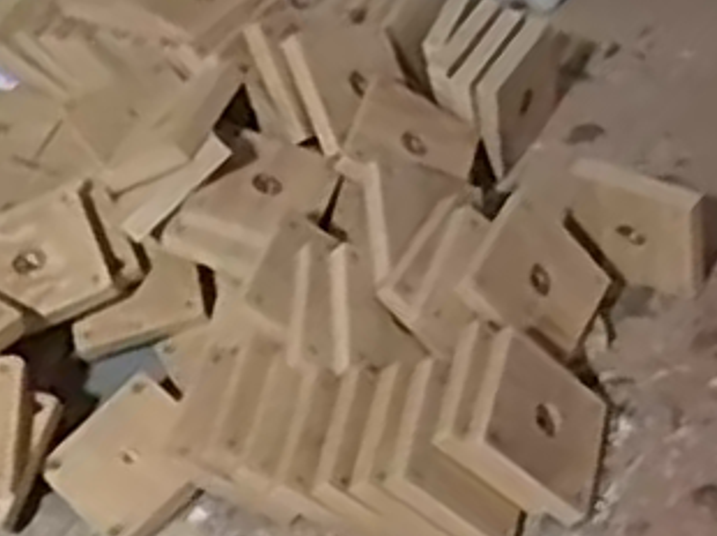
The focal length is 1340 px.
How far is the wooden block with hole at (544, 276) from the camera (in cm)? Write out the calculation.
Opposite edges: (481, 246), (600, 308)
Physical span ≈ 8.1 cm
Apparent span = √((600 − 481)² + (308 − 246)²) = 134 px
Depth = focal length × physical span / apparent span = 1340 × 8.1 / 134 = 81.0 cm
